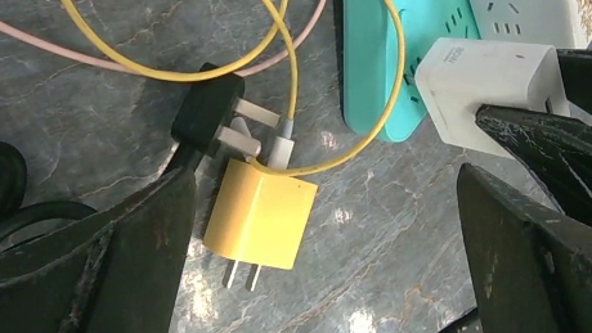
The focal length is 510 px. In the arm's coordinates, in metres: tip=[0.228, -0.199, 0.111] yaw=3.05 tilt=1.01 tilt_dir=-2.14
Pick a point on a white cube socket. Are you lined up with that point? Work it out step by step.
White cube socket: at (462, 76)
Spot straight below the gripper: (219, 157)
Error right in the picture ~ 0.090 m
Error up in the picture ~ 0.034 m
Picture right, in the arm's axes = (cos(yaw), sin(yaw)) = (cos(3.05), sin(3.05)) = (-0.996, 0.091)
Picture up, in the arm's axes = (-sin(yaw), cos(yaw)) = (-0.091, -0.996)
Move = error right * picture right + error up * picture up = 0.090 * (-0.996, 0.091) + 0.034 * (-0.091, -0.996) = (-0.093, -0.026) m
Target = tip + move = (0.228, -0.199) + (-0.093, -0.026) = (0.135, -0.225) m
Length of the move = sqrt((-0.093)**2 + (-0.026)**2) = 0.097 m
Lined up (within 0.02 m)? 0.097 >= 0.02, so no
